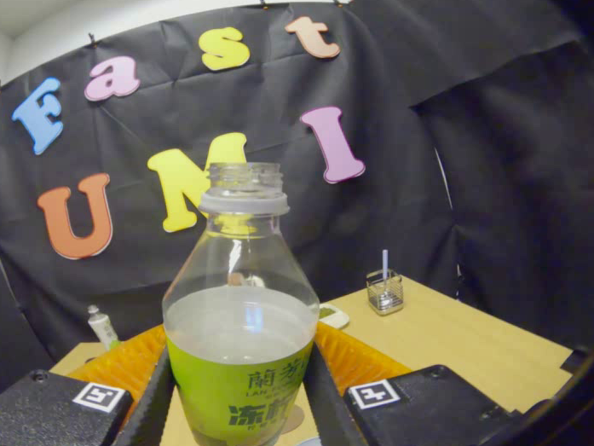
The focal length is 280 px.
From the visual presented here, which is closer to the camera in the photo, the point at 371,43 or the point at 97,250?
the point at 97,250

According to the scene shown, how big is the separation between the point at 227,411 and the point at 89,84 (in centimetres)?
118.0

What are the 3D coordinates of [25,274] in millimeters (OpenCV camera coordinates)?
(-908, 229, 575)

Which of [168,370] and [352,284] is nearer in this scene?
[168,370]

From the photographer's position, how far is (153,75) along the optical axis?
763 millimetres

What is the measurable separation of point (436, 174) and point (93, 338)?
148.4 centimetres

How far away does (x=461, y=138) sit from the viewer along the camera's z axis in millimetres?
846

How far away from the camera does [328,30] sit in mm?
928

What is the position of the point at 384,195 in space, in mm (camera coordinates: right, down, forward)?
(323, -108, 961)

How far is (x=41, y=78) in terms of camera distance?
0.596 meters

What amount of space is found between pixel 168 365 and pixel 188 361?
0.021 metres

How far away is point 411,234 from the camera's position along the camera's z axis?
0.985 m

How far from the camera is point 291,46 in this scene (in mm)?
890

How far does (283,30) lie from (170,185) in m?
0.893

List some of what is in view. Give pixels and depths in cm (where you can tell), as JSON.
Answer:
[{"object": "round brownish disc", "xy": [293, 419]}, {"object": "bottle", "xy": [239, 325], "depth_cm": 8.4}, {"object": "table", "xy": [456, 342]}]

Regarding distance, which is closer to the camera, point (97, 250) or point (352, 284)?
point (97, 250)

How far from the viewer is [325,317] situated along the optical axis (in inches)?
26.96

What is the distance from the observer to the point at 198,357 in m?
0.081
